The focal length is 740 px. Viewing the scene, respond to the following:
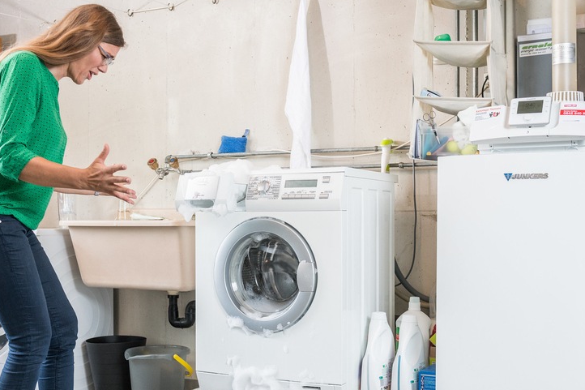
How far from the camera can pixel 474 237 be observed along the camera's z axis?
7.71ft

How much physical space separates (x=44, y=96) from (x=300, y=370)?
1.22 m

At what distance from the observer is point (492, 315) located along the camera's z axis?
2.31 m

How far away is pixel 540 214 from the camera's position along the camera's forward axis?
2254mm

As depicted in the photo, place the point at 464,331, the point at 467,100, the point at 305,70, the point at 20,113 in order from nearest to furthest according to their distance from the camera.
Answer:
the point at 20,113 < the point at 464,331 < the point at 467,100 < the point at 305,70

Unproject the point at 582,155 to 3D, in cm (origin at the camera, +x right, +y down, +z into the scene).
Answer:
(84, -11, 221)

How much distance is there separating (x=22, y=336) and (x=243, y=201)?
0.93 meters

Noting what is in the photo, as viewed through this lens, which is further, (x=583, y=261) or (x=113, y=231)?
(x=113, y=231)

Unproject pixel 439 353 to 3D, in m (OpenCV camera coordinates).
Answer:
(0.47, 0.51, 2.40)

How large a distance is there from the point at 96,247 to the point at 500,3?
6.55 feet

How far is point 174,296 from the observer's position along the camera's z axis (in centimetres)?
346

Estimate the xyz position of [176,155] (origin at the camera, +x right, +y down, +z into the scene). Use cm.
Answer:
(-61, -21, 387)

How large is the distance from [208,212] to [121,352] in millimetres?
1111

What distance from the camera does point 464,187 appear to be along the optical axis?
7.77ft

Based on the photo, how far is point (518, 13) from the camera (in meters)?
3.17

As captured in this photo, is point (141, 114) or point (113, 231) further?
point (141, 114)

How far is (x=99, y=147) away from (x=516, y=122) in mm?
2492

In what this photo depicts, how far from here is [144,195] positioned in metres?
3.92

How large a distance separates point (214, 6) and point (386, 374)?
84.6 inches

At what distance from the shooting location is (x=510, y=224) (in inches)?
90.3

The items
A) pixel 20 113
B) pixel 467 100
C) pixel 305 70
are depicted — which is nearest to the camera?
pixel 20 113

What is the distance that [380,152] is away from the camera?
3.42m

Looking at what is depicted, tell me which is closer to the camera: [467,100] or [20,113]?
[20,113]
